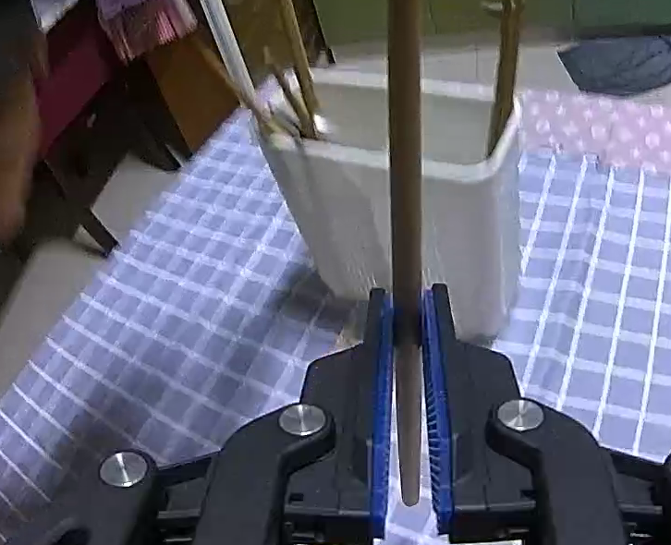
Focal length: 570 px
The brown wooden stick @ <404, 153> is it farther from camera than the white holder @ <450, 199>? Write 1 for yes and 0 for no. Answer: 0
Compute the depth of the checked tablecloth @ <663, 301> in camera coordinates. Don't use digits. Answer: Thirty-five centimetres.
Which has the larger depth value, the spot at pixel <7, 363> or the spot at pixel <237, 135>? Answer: The spot at pixel <7, 363>.
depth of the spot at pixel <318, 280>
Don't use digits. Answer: Forty-five centimetres.
